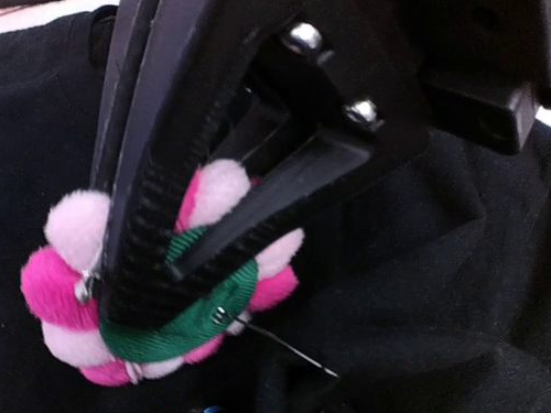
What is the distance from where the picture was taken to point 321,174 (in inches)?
3.05

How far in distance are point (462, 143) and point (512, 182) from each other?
30 millimetres

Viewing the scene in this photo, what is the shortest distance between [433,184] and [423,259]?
3.5cm

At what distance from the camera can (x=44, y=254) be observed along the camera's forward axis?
0.066 meters

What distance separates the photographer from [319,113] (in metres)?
0.075

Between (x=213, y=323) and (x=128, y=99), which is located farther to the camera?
(x=213, y=323)

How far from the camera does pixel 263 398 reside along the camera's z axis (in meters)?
0.108

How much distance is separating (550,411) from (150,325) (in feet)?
0.472

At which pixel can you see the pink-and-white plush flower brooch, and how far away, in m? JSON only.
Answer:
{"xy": [78, 296], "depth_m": 0.064}

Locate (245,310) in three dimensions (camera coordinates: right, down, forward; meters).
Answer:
(-0.008, 0.028, 0.103)

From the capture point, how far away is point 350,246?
146 mm

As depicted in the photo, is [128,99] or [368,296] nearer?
[128,99]

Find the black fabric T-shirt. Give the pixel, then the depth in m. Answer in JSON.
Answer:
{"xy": [452, 329], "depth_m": 0.126}

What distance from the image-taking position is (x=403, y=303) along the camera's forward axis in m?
0.134

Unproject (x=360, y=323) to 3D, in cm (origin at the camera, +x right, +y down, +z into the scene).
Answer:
(3.0, 4.0, 13.0)

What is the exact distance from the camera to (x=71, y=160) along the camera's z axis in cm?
17.1

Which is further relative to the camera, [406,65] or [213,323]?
[213,323]

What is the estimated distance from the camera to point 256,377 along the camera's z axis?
120mm

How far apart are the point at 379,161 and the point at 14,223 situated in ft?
0.536

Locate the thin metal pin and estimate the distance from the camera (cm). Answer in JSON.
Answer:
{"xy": [302, 355], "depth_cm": 12.2}
